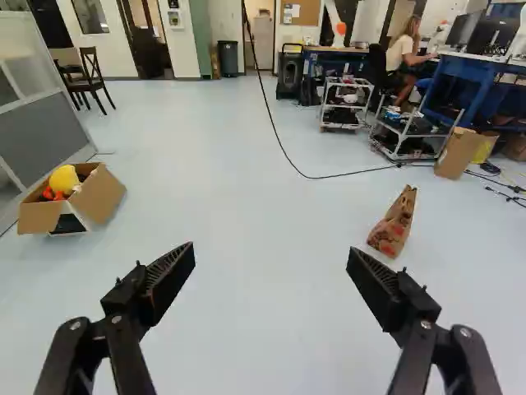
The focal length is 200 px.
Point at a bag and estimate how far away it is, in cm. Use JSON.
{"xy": [394, 224], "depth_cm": 107.0}
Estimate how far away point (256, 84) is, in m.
5.507
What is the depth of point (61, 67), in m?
3.035
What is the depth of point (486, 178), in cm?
196.3
